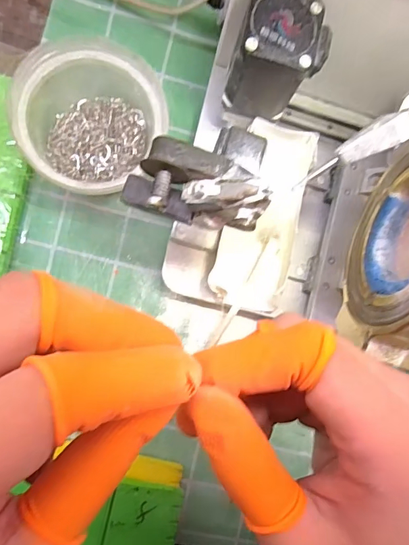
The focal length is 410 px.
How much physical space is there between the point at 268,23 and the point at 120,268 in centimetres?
18.3

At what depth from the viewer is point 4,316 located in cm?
9.9

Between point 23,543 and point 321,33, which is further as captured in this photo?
point 321,33

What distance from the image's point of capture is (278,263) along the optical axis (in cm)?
30.6

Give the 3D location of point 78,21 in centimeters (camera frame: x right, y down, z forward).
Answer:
(-10.0, -19.5, 35.0)

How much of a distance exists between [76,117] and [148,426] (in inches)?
10.38

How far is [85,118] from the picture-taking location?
1.039 ft

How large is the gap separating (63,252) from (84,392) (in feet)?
0.79

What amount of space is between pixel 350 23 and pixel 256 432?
0.862ft

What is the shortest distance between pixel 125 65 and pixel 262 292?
0.18m

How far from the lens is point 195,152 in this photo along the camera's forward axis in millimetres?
199

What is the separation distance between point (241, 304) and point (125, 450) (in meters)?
0.19

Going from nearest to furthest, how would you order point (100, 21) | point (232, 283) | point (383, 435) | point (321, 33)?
point (383, 435)
point (321, 33)
point (232, 283)
point (100, 21)

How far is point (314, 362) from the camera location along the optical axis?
4.84 inches

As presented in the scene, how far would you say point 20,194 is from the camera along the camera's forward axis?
30.7 cm

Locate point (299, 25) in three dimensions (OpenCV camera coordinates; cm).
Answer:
(5.2, -13.3, 24.5)

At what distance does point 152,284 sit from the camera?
323 millimetres

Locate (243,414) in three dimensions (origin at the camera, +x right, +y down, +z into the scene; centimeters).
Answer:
(1.3, 4.8, 13.1)

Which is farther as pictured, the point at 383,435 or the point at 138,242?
the point at 138,242

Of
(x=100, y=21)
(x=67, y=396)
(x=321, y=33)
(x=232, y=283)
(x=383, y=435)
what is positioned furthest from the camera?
(x=100, y=21)

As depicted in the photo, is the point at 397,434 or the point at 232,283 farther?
the point at 232,283

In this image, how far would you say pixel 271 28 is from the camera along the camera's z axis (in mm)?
244

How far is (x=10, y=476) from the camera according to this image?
0.272 ft
